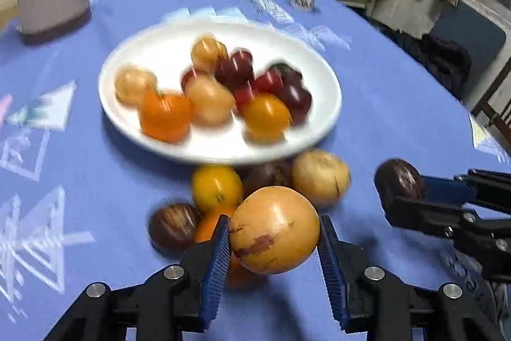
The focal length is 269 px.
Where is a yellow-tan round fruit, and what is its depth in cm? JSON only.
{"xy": [274, 228], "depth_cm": 10.1}
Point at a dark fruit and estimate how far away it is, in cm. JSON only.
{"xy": [398, 180], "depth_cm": 14.2}
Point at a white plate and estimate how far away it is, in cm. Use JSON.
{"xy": [227, 146], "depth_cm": 23.0}
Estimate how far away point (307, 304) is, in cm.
15.9
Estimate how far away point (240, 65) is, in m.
0.258
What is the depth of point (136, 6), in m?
0.437
